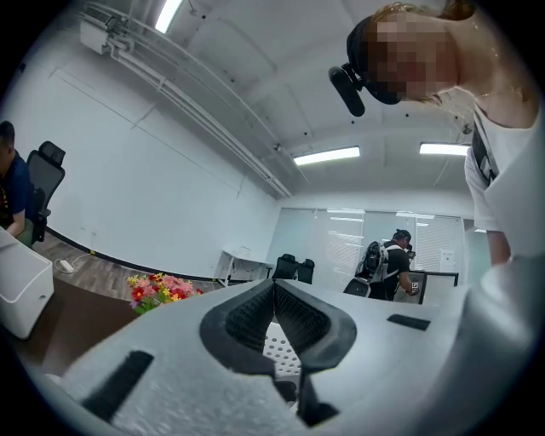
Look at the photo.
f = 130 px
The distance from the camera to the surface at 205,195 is 234cm.
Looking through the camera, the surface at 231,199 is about 278cm away.
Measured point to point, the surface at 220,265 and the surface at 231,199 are 148cm apart.
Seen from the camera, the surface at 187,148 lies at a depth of 198cm.
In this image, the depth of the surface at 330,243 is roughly 259cm.
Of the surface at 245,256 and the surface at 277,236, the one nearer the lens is the surface at 245,256.
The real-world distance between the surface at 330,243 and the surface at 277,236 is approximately 143cm.
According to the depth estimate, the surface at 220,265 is 263cm from the camera.
